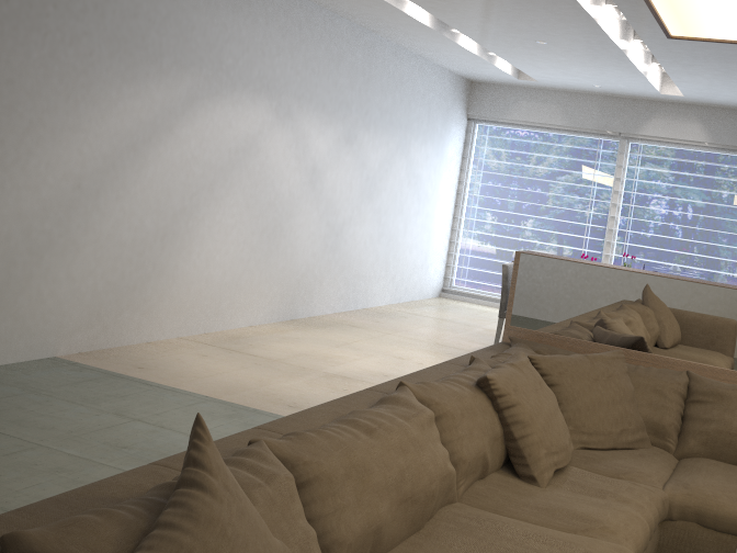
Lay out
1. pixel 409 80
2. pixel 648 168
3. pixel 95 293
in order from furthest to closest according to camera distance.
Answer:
1. pixel 648 168
2. pixel 409 80
3. pixel 95 293

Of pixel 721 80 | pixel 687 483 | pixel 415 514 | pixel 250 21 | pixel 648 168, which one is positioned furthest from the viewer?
pixel 648 168

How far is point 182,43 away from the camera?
19.5 feet

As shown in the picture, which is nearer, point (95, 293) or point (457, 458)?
point (457, 458)

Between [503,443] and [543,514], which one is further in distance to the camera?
[503,443]

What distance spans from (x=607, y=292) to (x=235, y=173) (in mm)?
3452

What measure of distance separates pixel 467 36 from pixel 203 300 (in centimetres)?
308

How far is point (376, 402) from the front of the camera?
2.63 metres

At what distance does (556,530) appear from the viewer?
2.59 metres

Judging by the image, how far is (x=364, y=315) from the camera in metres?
8.81

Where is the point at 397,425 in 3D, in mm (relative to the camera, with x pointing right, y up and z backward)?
(72, -357, -2400)

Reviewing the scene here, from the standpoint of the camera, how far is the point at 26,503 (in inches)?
132

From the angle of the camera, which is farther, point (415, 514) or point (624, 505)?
point (624, 505)

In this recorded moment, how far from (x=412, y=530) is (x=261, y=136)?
16.4 feet

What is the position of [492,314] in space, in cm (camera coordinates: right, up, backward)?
(131, -39, -1027)

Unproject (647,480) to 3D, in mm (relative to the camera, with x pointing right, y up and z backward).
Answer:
(914, -662, -3218)

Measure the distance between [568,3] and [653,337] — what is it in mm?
2777

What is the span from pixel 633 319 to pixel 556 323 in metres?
0.32

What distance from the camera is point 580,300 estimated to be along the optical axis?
4.08 meters

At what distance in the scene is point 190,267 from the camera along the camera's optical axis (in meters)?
6.51

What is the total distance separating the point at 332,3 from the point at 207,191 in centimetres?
185

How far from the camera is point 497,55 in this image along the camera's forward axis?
28.2ft

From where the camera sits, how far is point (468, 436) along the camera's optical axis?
281 centimetres
